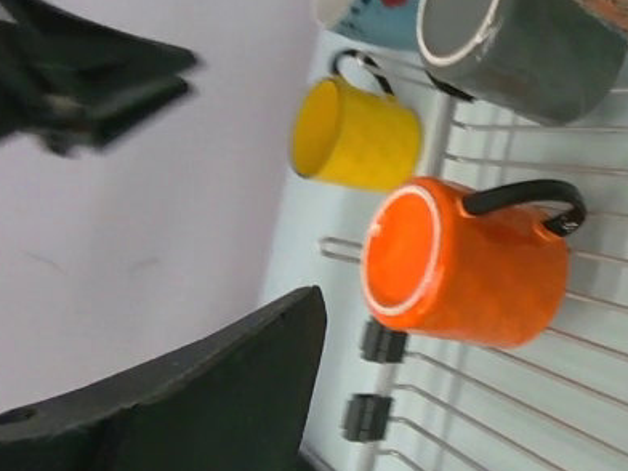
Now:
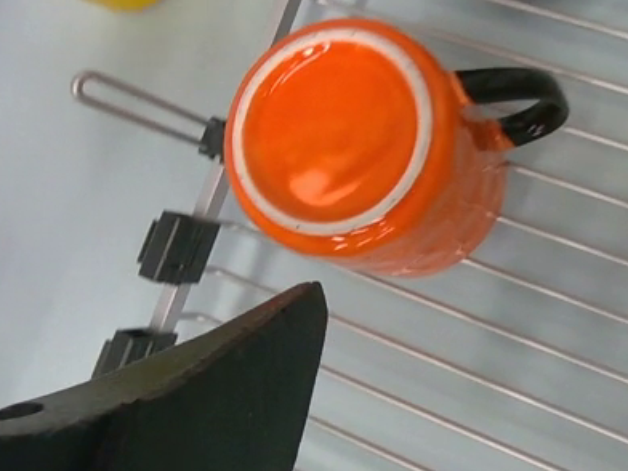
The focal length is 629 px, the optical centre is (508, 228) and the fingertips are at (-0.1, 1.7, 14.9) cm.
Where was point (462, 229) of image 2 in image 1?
[521, 303]
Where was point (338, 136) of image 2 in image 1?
[405, 252]
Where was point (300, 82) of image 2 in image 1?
[388, 224]
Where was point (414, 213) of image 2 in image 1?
[440, 292]
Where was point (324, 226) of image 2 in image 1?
[395, 309]
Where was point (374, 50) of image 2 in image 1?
[417, 195]
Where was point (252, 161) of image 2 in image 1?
[369, 278]
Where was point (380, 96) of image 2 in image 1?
[419, 222]
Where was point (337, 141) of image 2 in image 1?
[405, 255]
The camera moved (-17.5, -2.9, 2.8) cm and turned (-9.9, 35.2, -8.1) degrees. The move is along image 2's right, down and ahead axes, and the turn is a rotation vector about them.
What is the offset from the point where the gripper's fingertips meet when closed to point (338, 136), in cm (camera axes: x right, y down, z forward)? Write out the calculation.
Same point in image 1: (405, 252)
Lens distortion: small
With the camera's turn undone = (405, 252) rotated by (9.9, -35.2, 8.1) degrees = (-109, 70)
Shift in x = -109 - 338 = -447 px
Pixels from centre = -109 - 508 = -617 px
Depth = (focal length × move right - pixels from centre × move ahead) / shift = (629 × (-17.5) - (-617) × 2.8) / (-447) = (-11007.5 - (-1727.6)) / (-447) = -9279.9 / (-447) = 20.8 cm
Right of the camera = (x - centre x) × depth / focal length = (338 - 508) × 20.8 / 629 = -5.6 cm
Down from the camera = (y - centre y) × depth / focal length = (136 - 228) × 20.8 / 629 = -3.0 cm
Offset = (right, down, depth) - fingertips = (-5.6, -3.0, 20.8) - (-0.1, 1.7, 14.9) = (-5.5, -4.7, 5.9) cm
Between the fingers? no
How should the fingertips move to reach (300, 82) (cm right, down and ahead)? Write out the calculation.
Same point in image 1: (388, 224)
Lens distortion: small
With the camera's turn undone = (388, 224) rotated by (9.9, -35.2, 8.1) degrees = (-140, 24)
Shift in x = -140 - 300 = -440 px
Pixels from centre = -140 - 508 = -648 px
Depth = (focal length × move right - pixels from centre × move ahead) / shift = (629 × (-17.5) - (-648) × 2.8) / (-440) = (-11007.5 - (-1814.4)) / (-440) = -9193.1 / (-440) = 20.9 cm
Right of the camera = (x - centre x) × depth / focal length = (300 - 508) × 20.9 / 629 = -6.9 cm
Down from the camera = (y - centre y) × depth / focal length = (82 - 228) × 20.9 / 629 = -4.9 cm
Offset = (right, down, depth) - fingertips = (-6.9, -4.9, 20.9) - (-0.1, 1.7, 14.9) = (-6.8, -6.6, 6.0) cm
Between the fingers? no
